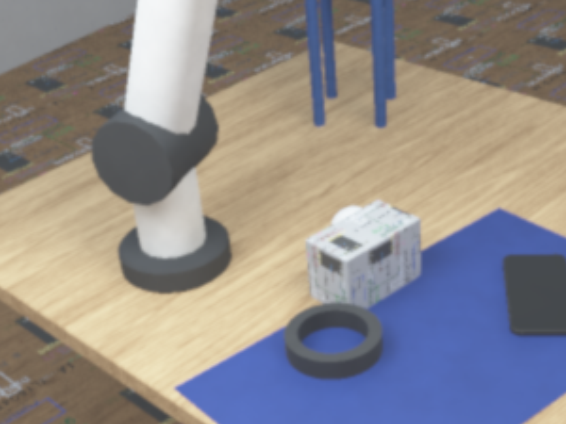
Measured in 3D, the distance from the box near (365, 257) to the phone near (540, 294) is 0.20 metres.
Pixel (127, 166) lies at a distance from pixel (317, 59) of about 0.46 metres.
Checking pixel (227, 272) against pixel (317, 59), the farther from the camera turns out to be pixel (317, 59).
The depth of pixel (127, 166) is 1.17 metres.
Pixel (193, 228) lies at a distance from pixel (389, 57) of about 0.53 metres.
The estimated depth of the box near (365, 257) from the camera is 1.14 metres.
